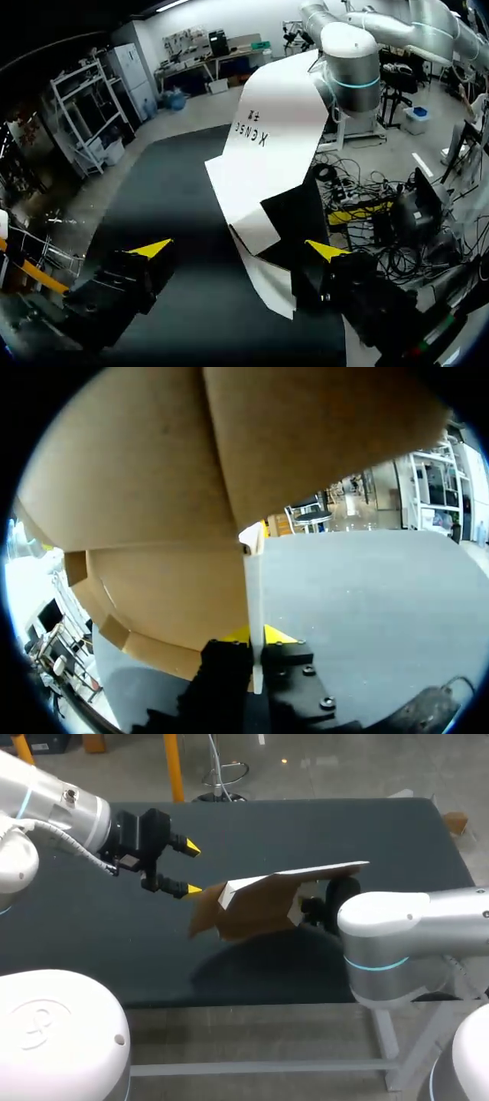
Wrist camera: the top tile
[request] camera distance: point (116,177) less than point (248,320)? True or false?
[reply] false
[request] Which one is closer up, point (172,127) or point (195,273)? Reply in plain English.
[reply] That would be point (195,273).
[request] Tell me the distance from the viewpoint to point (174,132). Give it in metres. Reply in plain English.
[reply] That's 2.69 metres.
